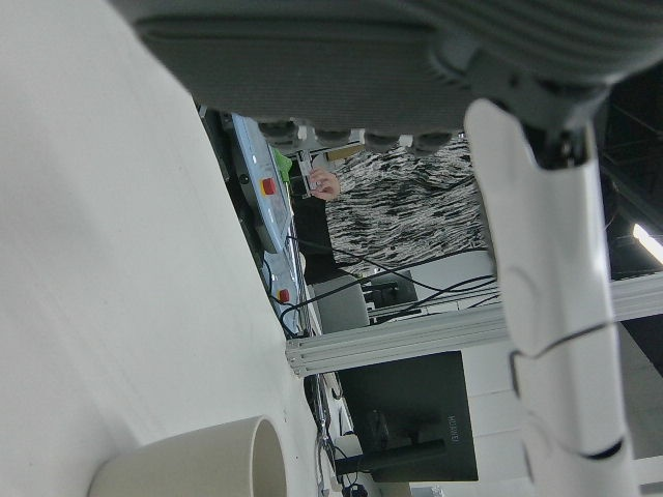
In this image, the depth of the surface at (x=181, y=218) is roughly 49.2 cm.
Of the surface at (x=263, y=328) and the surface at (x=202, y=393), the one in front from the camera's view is the surface at (x=202, y=393).
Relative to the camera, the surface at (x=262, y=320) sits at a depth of 71.1 cm.
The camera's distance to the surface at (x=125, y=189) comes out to 39.2 cm.
